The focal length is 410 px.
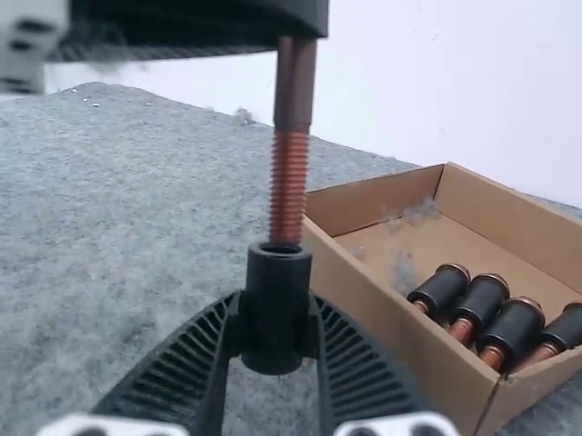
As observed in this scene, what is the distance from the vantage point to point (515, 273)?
10.59 inches

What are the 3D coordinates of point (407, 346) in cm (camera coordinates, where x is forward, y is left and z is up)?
(17.0, -4.5, -5.3)

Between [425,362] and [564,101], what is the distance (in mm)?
308

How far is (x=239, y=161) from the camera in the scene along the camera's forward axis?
1.354ft

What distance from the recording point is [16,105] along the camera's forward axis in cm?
50.3

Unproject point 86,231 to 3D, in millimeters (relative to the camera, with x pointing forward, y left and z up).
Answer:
(277, 144, -9)

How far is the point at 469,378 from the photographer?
145 millimetres

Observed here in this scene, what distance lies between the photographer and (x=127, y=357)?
0.620 ft

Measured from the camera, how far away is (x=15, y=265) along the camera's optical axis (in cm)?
23.7

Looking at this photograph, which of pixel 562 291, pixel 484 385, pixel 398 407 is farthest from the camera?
pixel 562 291

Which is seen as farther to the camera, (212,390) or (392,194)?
(392,194)

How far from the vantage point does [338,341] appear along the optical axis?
0.340 feet

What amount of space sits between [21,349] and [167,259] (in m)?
0.091

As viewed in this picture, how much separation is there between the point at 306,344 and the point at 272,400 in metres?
0.070

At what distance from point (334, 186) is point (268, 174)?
0.400 ft

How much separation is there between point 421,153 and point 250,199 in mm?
204

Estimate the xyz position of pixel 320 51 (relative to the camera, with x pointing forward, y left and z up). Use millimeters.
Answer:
(452, -23, 184)

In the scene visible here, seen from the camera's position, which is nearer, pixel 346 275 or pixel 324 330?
pixel 324 330

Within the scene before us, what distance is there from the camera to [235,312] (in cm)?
11.6

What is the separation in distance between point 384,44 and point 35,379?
0.395 metres

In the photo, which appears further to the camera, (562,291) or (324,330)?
(562,291)

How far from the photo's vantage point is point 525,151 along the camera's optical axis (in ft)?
1.268

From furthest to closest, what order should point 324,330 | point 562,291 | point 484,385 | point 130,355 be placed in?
point 562,291, point 130,355, point 484,385, point 324,330
